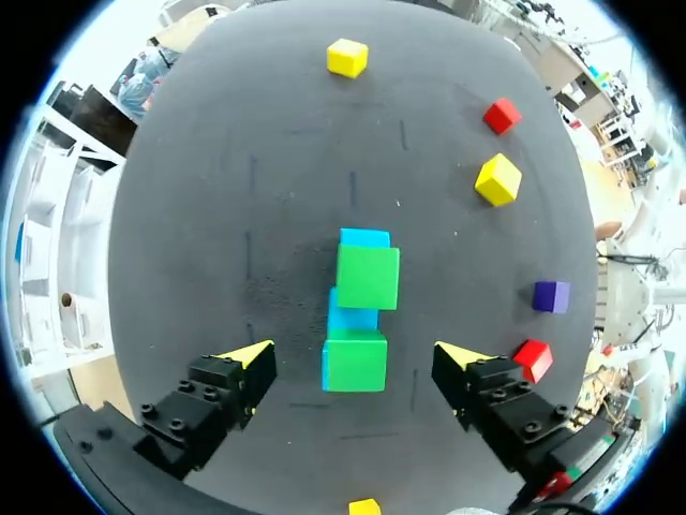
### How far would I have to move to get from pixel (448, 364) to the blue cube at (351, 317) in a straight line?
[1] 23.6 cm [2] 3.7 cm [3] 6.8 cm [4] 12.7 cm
3

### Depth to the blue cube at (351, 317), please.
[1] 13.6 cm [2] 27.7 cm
1

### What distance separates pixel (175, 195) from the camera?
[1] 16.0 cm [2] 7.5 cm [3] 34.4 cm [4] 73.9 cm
1

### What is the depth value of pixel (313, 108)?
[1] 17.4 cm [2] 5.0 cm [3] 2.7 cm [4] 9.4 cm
1

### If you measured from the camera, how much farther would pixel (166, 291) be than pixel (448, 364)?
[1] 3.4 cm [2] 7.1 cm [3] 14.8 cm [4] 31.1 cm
2

